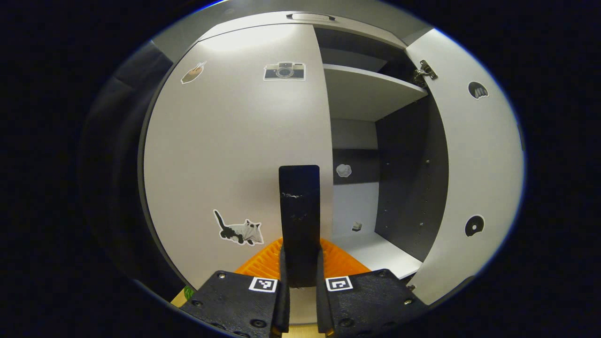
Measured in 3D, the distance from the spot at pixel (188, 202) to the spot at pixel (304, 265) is 6in.
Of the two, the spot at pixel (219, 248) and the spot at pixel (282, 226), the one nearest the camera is the spot at pixel (282, 226).
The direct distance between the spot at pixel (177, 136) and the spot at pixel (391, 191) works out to 20in.
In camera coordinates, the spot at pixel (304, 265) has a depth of 4in.
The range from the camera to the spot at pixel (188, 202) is 5in.
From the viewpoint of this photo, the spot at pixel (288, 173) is 4in away.
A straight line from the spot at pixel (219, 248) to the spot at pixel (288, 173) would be 5in long.
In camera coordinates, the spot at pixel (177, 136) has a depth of 5in.
